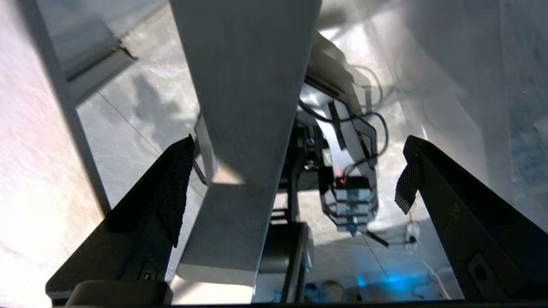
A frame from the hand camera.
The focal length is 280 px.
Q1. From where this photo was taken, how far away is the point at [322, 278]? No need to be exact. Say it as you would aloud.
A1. one hundred seventy-three centimetres

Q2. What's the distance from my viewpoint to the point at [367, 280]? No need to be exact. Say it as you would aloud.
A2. one hundred sixty-seven centimetres

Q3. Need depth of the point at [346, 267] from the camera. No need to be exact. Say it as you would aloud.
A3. one hundred sixty-two centimetres

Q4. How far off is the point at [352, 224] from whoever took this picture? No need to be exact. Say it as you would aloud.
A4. ninety-three centimetres

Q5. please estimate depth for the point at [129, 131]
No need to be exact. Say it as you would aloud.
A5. one hundred twenty-one centimetres

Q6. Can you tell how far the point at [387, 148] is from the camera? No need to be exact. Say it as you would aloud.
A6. one hundred four centimetres

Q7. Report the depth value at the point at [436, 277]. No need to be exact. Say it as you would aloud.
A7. one hundred fifty-four centimetres

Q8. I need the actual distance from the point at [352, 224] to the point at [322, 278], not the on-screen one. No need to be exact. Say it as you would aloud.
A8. ninety-six centimetres

